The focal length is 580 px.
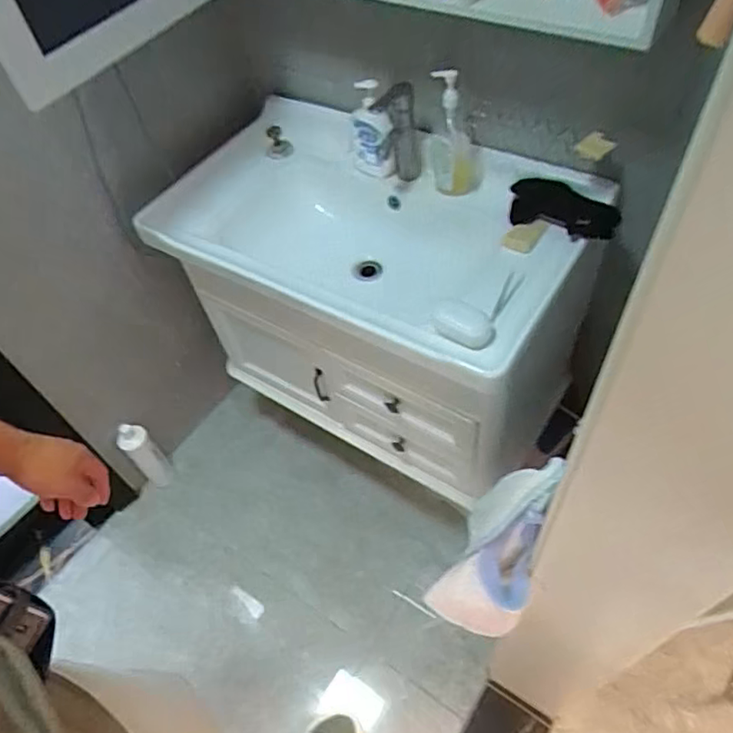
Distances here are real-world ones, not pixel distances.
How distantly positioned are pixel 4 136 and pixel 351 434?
2.938ft

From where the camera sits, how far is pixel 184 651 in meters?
1.40

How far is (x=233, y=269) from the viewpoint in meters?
1.07

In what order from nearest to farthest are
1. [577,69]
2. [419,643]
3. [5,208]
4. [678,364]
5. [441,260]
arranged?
[678,364], [577,69], [441,260], [5,208], [419,643]

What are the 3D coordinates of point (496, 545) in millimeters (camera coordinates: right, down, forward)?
(162, 223, 719)

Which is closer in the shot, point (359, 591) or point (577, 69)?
point (577, 69)

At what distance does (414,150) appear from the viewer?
1.14 m

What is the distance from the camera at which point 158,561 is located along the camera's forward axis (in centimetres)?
156.5

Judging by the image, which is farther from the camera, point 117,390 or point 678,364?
point 117,390

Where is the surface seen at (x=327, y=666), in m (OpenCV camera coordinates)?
(-0.092, 0.714, 1.374)

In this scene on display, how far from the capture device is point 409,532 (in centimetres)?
152.5

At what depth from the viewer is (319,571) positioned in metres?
1.49

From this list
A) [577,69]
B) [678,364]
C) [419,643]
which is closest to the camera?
[678,364]

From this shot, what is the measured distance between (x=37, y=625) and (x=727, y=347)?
0.47 metres

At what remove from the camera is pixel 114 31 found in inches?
28.35

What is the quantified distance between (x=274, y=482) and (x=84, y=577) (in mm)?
560

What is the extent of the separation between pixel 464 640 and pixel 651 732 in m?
0.42

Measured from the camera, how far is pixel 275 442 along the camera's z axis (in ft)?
5.59

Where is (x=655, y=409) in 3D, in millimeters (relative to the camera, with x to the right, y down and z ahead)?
(208, 31, 415)

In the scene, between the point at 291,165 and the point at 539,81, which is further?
the point at 291,165

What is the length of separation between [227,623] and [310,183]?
3.535 feet

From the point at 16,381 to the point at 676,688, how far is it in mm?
1585

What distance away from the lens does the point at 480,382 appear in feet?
2.84
